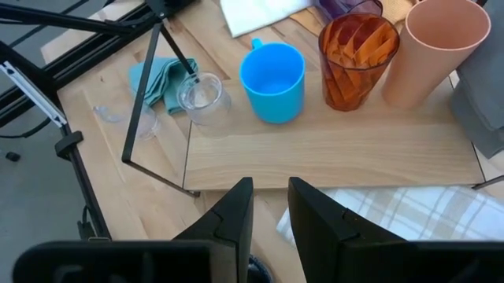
Looking at this photo, which side of the blue mug holds the tan cup at x=446, y=28, left or right? Return JSON.
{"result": "right"}
To widen the gap between the amber cup at x=359, y=38 and the tan cup at x=446, y=28 by nudging only the tan cup at x=446, y=28, which side of the tan cup at x=446, y=28 do you touch, right or left, in the camera's view? Return JSON.
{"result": "left"}
Assuming grippers parked at each side edge of the image and the closer one picks things up, will the right gripper pick up the amber cup at x=359, y=38? Return JSON.
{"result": "yes"}
